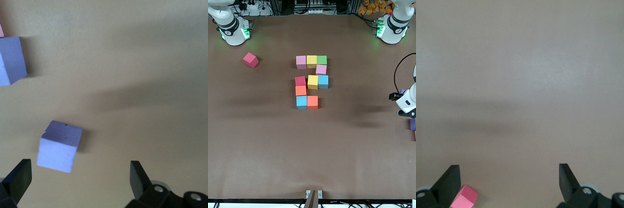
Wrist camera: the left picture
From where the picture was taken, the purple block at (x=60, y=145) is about 269 mm away.
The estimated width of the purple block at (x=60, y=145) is 61 mm.
